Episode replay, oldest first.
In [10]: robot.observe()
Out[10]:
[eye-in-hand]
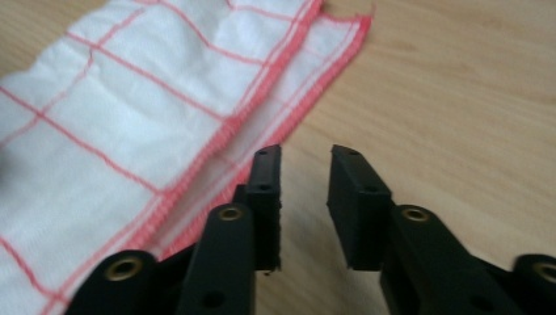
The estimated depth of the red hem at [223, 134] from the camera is 14.6 cm.
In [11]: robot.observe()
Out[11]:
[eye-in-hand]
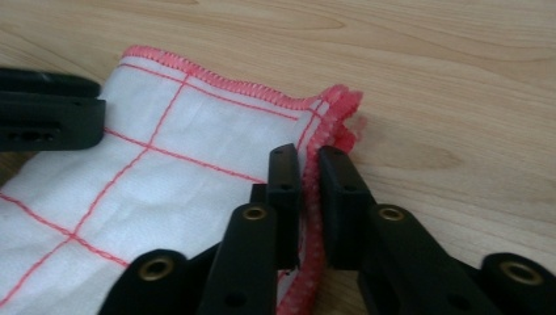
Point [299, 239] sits 8.4 cm from the camera.
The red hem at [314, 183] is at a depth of 9.0 cm.
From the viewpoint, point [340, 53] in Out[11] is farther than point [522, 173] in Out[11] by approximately 4.1 cm.
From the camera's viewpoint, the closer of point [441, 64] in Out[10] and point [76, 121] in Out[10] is point [76, 121] in Out[10].
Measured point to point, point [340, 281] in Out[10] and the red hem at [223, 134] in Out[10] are 8.7 cm apart.
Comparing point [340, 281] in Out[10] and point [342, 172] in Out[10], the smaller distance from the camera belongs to point [342, 172] in Out[10].
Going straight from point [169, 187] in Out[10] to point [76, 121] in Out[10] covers 7.0 cm.
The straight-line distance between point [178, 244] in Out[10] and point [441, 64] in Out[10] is 18.3 cm.
